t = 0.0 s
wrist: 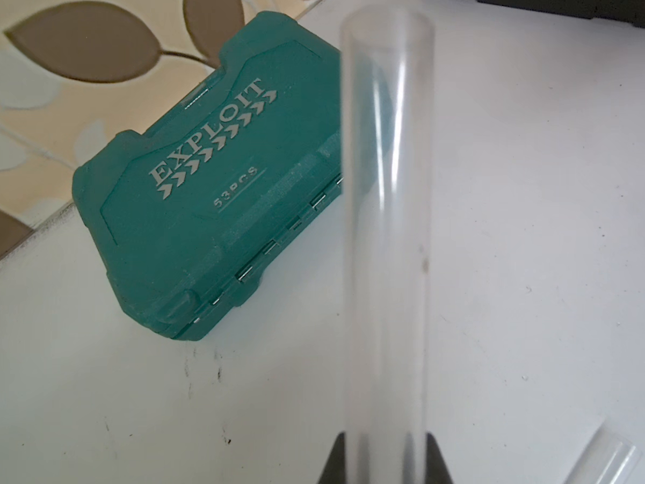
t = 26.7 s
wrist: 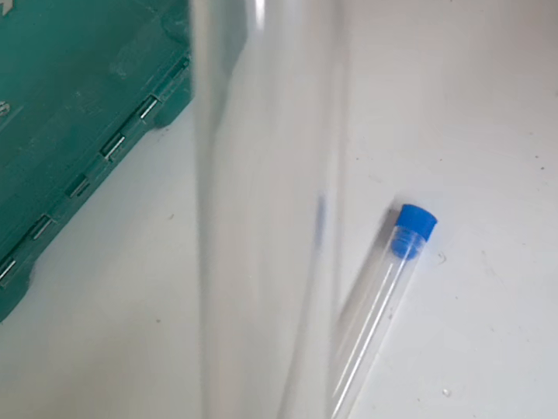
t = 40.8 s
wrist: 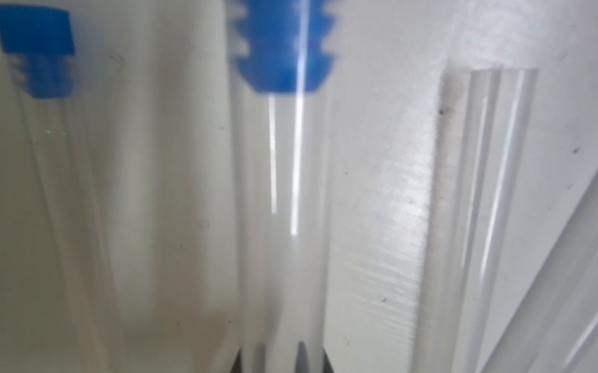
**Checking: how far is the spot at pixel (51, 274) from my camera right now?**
roughly 104 millimetres

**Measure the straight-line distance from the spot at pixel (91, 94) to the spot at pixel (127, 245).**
roughly 47 millimetres

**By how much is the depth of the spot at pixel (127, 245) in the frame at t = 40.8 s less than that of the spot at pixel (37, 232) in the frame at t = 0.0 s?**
330 millimetres

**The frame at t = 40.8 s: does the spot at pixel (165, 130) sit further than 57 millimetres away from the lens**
yes

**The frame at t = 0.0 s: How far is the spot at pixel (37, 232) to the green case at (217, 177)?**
roughly 260 millimetres

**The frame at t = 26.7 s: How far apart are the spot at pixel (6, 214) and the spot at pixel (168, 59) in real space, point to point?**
roughly 97 millimetres

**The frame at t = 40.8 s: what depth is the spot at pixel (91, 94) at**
roughly 87 millimetres

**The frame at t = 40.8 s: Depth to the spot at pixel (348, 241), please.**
roughly 103 millimetres

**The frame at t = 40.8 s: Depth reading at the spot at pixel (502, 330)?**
roughly 117 millimetres

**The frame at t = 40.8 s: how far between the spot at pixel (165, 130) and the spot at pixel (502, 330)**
roughly 134 millimetres

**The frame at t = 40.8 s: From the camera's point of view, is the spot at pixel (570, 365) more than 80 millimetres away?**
yes

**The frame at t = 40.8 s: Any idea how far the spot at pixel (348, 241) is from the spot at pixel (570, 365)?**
roughly 101 millimetres

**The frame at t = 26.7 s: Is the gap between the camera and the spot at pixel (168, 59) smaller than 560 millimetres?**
yes

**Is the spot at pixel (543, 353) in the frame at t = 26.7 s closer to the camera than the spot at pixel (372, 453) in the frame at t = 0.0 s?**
no

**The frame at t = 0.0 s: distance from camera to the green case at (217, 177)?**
roughly 286 millimetres

